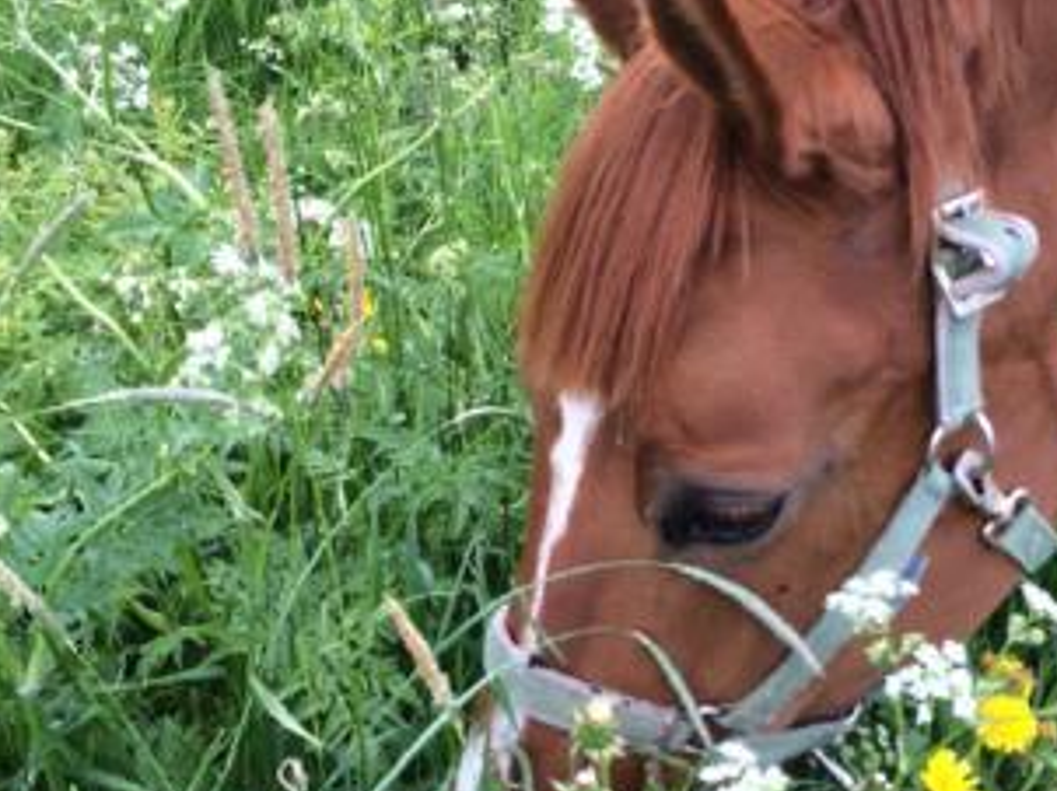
Distance of the metal halter buckle seen at column 967, row 257 from the lens (meters)?
About 1.074 metres.
Is the gap between the camera and pixel column 845, row 498 smaller than 0.8 metres? Yes or no?
no
Camera-to-pixel column 691, row 299 range (meters)?
That's 1.024 metres.
Quick one: depth of pixel column 866, row 194 (meters)?
Somewhere near 1.043 metres.
